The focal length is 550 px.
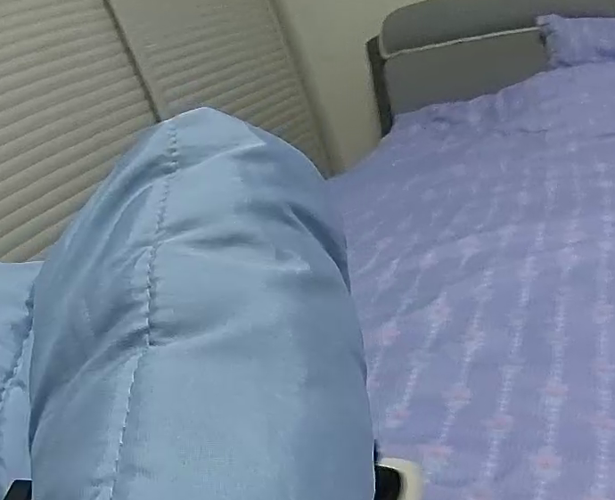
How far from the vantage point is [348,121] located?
2259mm

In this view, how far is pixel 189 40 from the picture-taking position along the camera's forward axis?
169.2 centimetres

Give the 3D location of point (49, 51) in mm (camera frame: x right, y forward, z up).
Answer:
(-618, 1239, 536)

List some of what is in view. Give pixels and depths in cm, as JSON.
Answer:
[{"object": "light blue pants", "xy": [182, 446], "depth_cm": 8.0}]

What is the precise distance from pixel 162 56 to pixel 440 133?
84.0cm

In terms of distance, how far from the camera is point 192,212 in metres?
0.105

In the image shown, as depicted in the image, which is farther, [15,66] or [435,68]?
[435,68]

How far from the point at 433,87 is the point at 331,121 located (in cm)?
64.8

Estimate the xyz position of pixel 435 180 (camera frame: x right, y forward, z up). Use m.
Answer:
(0.259, 1.081, 0.142)

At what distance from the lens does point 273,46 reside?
2089mm

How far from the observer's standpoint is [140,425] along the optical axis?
8.2cm

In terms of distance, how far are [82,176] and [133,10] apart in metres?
0.585

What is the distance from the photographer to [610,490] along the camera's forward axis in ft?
1.124

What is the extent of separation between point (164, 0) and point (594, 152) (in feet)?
4.343

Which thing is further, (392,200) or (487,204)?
(392,200)

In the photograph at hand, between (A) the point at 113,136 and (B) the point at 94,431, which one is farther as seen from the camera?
(A) the point at 113,136

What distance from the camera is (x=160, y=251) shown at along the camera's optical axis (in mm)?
99

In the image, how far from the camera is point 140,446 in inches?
3.12
